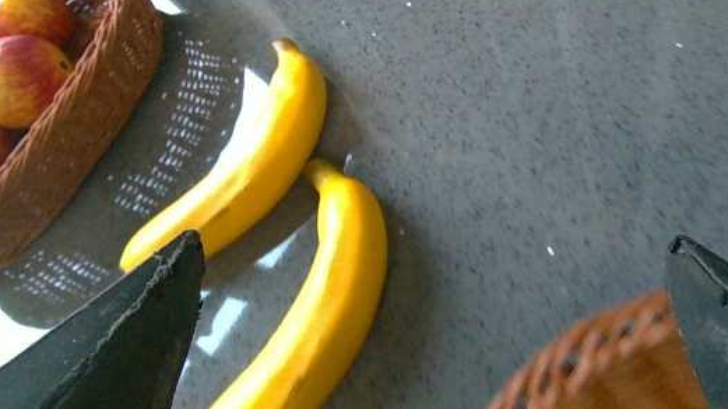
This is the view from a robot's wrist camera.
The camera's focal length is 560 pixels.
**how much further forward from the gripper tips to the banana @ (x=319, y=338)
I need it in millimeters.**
105 mm

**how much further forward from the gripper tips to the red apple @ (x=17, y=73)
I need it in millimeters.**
301 mm

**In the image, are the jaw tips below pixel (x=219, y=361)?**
no

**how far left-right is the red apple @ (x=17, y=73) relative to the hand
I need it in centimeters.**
left: 28.8 cm

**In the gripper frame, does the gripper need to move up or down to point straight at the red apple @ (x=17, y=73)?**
down

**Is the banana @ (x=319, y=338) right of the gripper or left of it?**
left

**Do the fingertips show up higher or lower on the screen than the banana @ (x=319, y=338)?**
higher

